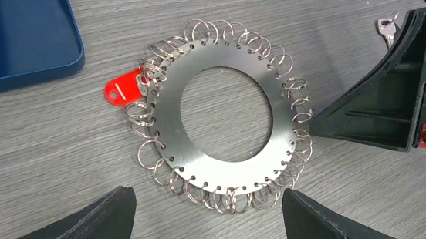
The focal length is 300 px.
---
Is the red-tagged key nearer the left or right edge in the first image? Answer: left
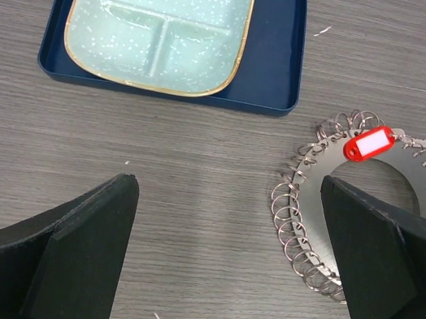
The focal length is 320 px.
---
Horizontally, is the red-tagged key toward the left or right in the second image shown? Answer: right
